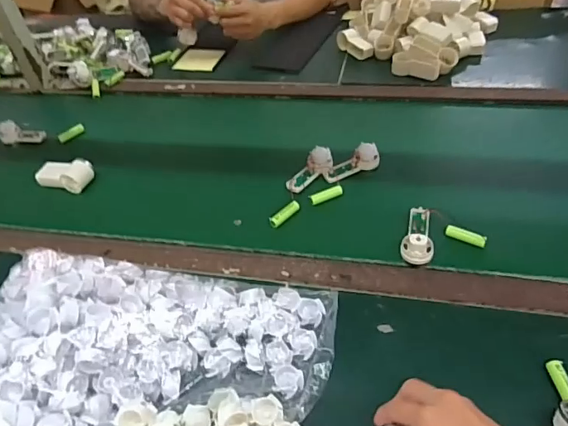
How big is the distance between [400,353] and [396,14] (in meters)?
0.743

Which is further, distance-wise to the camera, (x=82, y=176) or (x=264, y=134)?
(x=264, y=134)

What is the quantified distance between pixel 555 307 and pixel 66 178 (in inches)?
28.14

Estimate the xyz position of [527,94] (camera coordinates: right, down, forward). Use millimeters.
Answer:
(453, -219, 855)

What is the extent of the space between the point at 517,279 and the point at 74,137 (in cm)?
78.7

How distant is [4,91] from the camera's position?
108.2cm

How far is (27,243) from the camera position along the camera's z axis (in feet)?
2.248

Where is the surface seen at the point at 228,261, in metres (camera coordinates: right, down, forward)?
(-0.073, 0.065, 0.615)

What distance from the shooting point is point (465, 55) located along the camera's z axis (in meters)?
0.898

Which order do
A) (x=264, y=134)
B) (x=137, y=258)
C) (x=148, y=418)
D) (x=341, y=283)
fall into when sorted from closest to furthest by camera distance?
(x=148, y=418), (x=341, y=283), (x=137, y=258), (x=264, y=134)

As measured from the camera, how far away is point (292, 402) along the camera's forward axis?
46.1 centimetres

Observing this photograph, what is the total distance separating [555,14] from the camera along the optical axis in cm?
109.9

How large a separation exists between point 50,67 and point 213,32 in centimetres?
38.4

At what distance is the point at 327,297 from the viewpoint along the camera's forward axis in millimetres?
531

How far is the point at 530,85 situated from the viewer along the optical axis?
844 millimetres

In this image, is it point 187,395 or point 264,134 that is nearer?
point 187,395

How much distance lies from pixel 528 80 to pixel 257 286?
27.33 inches

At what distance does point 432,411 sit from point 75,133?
0.799m

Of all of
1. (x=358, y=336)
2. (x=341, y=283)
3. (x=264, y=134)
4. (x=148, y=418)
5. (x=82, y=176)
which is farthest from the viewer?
(x=264, y=134)

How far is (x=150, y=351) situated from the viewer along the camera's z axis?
0.478 meters

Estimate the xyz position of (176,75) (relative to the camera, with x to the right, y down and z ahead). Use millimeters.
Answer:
(-236, -301, 1013)

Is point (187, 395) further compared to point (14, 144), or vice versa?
point (14, 144)

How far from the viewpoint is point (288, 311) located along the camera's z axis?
518mm
